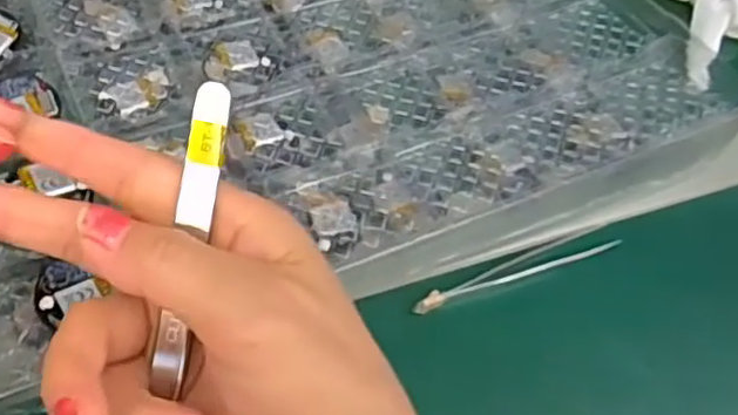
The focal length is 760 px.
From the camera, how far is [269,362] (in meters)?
0.181

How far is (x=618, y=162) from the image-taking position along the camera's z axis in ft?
1.456

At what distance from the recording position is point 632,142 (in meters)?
0.448

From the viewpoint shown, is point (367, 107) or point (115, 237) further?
point (367, 107)

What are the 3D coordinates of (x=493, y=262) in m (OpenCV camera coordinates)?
(0.063, 0.028, 0.431)

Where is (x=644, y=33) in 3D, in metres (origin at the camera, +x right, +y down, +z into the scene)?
(0.165, -0.109, 0.500)

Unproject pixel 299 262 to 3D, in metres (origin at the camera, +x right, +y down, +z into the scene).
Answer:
(-0.019, 0.014, 0.203)

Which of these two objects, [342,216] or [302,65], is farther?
[302,65]

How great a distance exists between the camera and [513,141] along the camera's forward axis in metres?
0.440

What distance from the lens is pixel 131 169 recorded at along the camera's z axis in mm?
203

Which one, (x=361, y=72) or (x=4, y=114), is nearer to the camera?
(x=4, y=114)

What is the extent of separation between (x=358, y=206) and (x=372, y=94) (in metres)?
0.079

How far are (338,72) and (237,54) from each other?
6.2cm

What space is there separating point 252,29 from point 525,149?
173mm

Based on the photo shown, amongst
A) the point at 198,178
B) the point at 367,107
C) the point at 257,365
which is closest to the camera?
the point at 257,365

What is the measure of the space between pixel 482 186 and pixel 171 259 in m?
0.248

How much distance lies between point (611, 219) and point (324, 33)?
0.634ft

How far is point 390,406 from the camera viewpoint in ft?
0.657

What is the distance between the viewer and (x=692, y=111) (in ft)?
1.523

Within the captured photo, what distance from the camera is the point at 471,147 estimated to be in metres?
0.434

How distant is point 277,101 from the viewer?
1.428 feet

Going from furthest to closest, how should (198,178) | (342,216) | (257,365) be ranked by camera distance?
(342,216)
(198,178)
(257,365)

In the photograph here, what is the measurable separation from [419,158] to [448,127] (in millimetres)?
28
